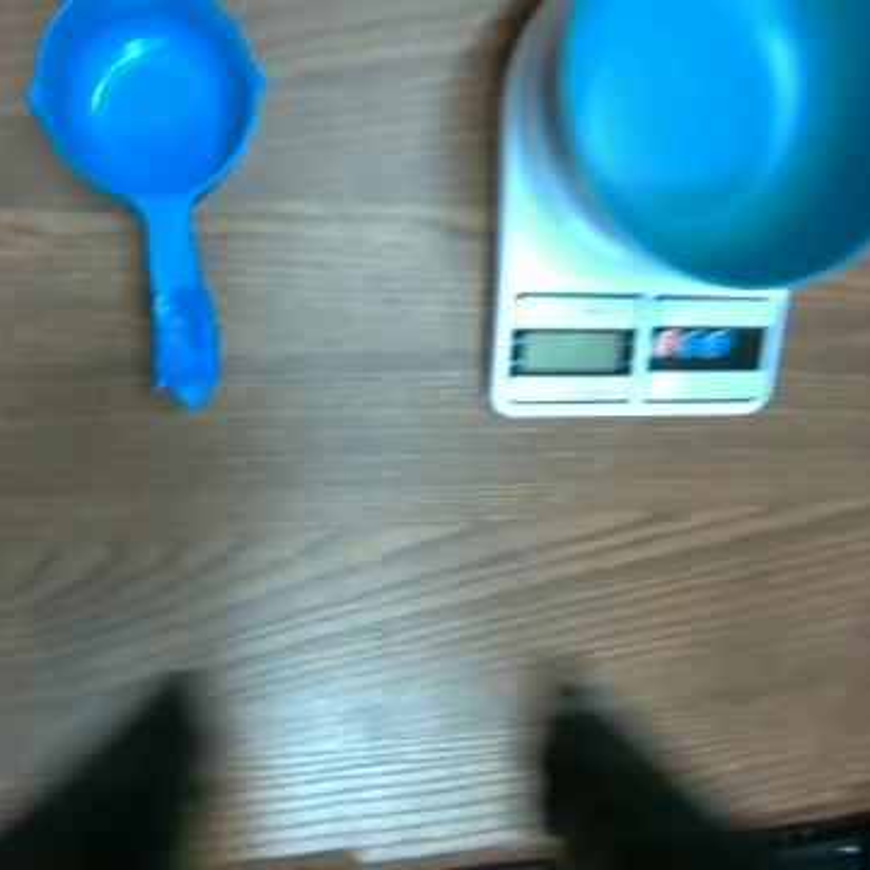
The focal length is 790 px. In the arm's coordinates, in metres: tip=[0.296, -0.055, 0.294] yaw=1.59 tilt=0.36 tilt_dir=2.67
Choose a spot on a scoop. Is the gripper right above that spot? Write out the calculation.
Scoop: pixel (146, 102)
Going straight down, the gripper lands at: (274, 420)
Gap right in the picture ~ -0.057 m
Gap up in the picture ~ 0.148 m
Picture right, in the arm's axes = (cos(yaw), sin(yaw)) = (cos(1.59), sin(1.59)) = (-0.019, 1.000)
Picture up, in the arm's axes = (-sin(yaw), cos(yaw)) = (-1.000, -0.019)
Move = gap right * picture right + gap up * picture up = -0.057 * (-0.019, 1.000) + 0.148 * (-1.000, -0.019) = (-0.147, -0.060) m
Target = tip + move = (0.296, -0.055) + (-0.147, -0.060) = (0.149, -0.115) m
Length of the move = sqrt((-0.147)**2 + (-0.060)**2) = 0.159 m
Lined up (within 0.02 m)? 0.159 >= 0.02, so no
